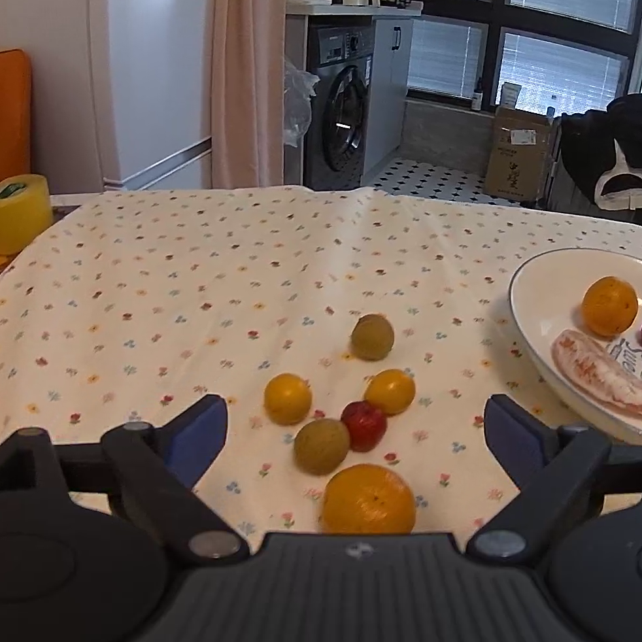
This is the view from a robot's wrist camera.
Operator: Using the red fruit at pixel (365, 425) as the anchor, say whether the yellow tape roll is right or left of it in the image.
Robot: left
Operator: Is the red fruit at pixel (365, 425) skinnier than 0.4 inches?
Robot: no
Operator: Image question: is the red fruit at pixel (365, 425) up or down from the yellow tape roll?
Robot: down
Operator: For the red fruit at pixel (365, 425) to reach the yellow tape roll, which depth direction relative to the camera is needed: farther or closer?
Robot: farther
